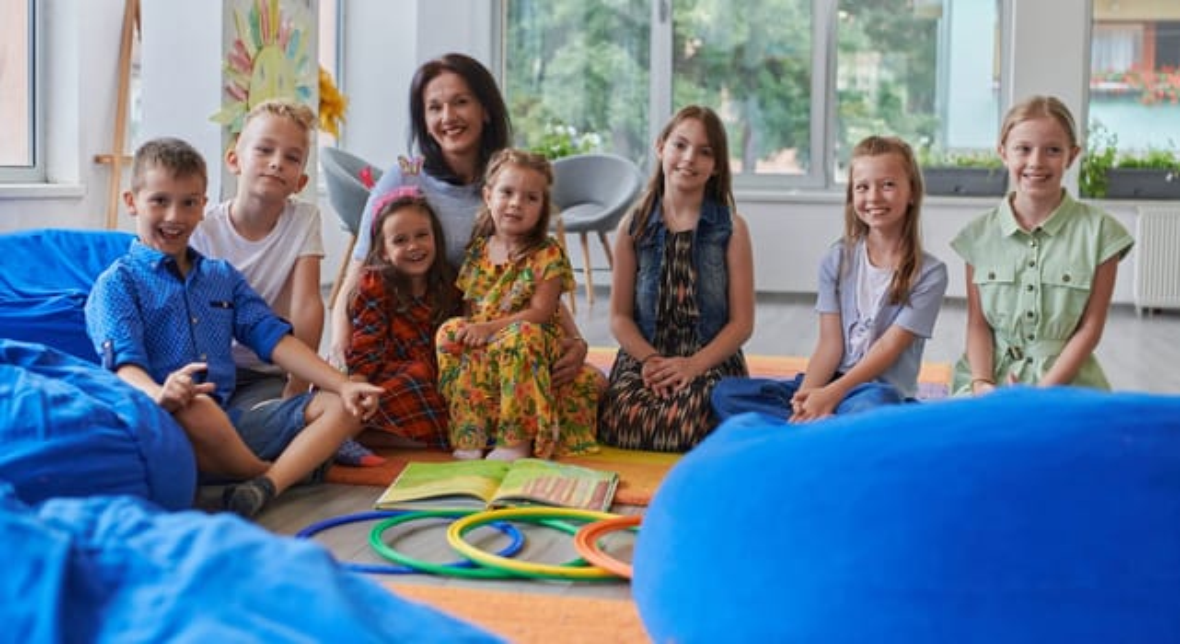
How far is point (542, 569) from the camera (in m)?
2.324
